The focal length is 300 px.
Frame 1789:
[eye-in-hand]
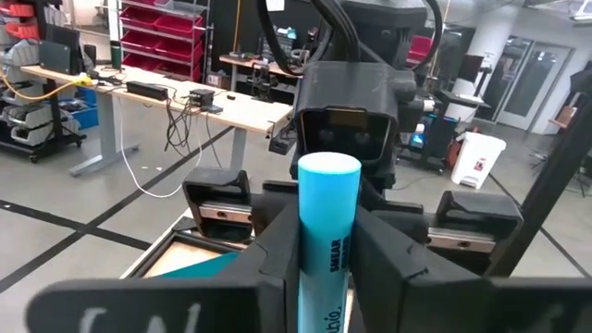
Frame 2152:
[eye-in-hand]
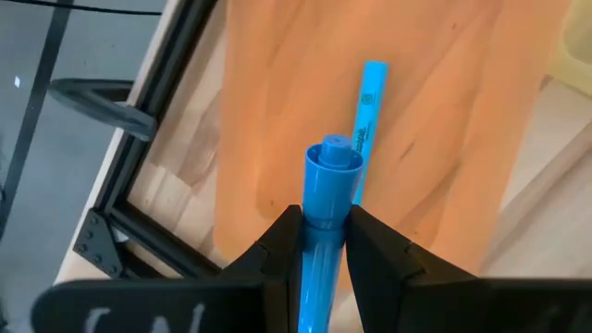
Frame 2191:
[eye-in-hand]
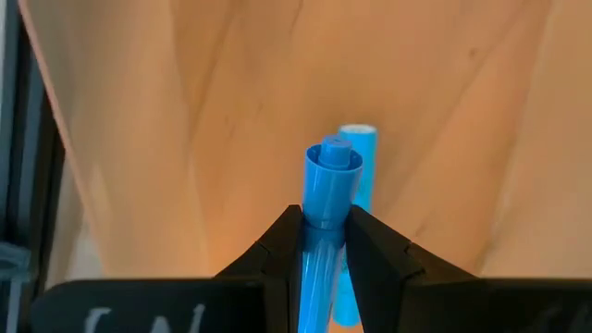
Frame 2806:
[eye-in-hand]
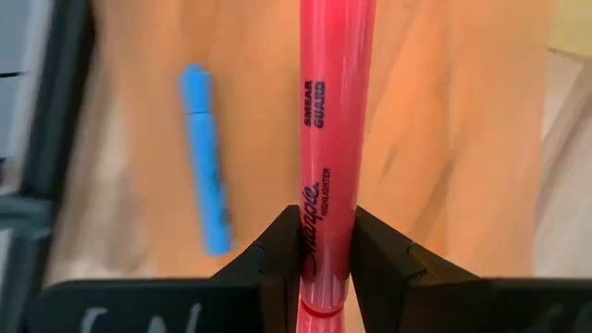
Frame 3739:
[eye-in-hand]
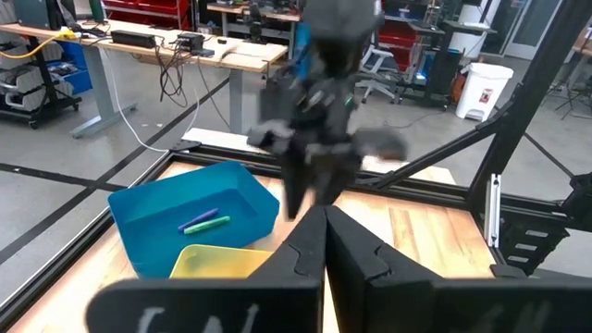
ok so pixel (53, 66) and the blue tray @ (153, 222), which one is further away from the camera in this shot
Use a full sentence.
Given pixel (53, 66) and the blue tray @ (153, 222), the farther one from the lens is pixel (53, 66).
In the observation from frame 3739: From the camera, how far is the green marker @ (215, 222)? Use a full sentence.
Along the camera's viewing axis, the green marker @ (215, 222) is 0.57m out.
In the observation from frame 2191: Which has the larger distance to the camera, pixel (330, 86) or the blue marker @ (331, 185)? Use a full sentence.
Depth comparison of pixel (330, 86) and the blue marker @ (331, 185): the farther is pixel (330, 86).
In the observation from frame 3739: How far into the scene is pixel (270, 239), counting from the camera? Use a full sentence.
In camera coordinates, pixel (270, 239) has a depth of 0.57m.
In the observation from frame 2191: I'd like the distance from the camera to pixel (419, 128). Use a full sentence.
The image puts pixel (419, 128) at a depth of 0.15m.
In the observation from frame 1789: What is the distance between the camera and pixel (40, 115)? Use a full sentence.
The scene depth at pixel (40, 115) is 2.43m.
